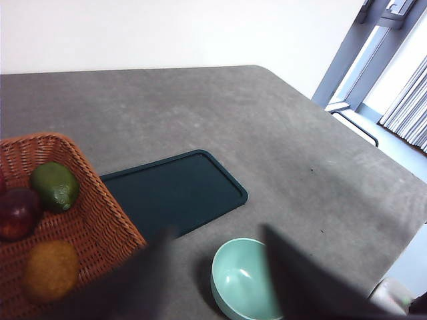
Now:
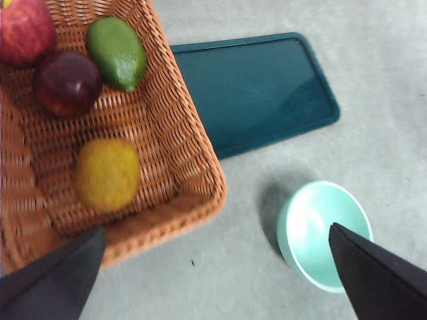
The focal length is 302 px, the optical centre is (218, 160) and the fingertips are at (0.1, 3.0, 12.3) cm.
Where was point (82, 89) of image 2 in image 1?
[26, 210]
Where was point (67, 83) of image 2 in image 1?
[13, 207]
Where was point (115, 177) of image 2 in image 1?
[56, 266]
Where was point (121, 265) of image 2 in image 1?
out of view
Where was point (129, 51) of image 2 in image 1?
[63, 180]
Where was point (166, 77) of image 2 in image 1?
[94, 191]
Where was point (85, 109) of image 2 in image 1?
[30, 227]
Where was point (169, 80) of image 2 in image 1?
[97, 193]
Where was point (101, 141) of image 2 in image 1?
[43, 243]
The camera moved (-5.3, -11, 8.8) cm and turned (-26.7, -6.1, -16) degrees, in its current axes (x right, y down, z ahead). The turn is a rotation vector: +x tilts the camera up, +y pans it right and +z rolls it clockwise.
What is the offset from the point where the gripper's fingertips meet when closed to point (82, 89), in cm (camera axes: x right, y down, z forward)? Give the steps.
Same point in image 1: (26, 210)
Lens distortion: small
Without the rotation = (26, 210) rotated by (26.7, 6.1, 16) degrees = (70, 16)
Parallax in y = 16 − 89 = -73 px
Pixels from centre = 16 − 160 = -144 px
Depth = (focal length × move down − pixels from centre × move ahead) / parallax = (302 × (-11) − (-144) × 8.8) / (-73) = (-3322 − (-1267.2)) / (-73) = -2054.8 / (-73) = 28.1 cm
Right of the camera = (x − centre x) × depth / focal length = (82 − 218) × 28.1 / 302 = -12.7 cm
Down from the camera = (y − centre y) × depth / focal length = (89 − 160) × 28.1 / 302 = -6.6 cm
From the fingertips = (right, down, depth) − fingertips = (-12.7, -6.6, 28.1) − (0.1, 3.0, 12.3) = (-12.8, -9.6, 15.8) cm
If I closed now, would that point be between the fingertips? no
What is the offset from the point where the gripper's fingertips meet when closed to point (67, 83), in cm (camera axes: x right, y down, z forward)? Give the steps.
Same point in image 1: (13, 207)
Lens distortion: small
Without the rotation = (13, 207) rotated by (26.7, 6.1, 16) degrees = (58, 9)
Parallax in y = 9 − 83 = -74 px
Pixels from centre = 9 − 160 = -151 px
Depth = (focal length × move down − pixels from centre × move ahead) / parallax = (302 × (-11) − (-151) × 8.8) / (-74) = (-3322 − (-1328.8)) / (-74) = -1993.2 / (-74) = 26.9 cm
Right of the camera = (x − centre x) × depth / focal length = (67 − 218) × 26.9 / 302 = -13.4 cm
Down from the camera = (y − centre y) × depth / focal length = (83 − 160) × 26.9 / 302 = -6.9 cm
From the fingertips = (right, down, depth) − fingertips = (-13.4, -6.9, 26.9) − (0.1, 3.0, 12.3) = (-13.5, -9.9, 14.6) cm
If I closed now, would that point be between the fingertips? no
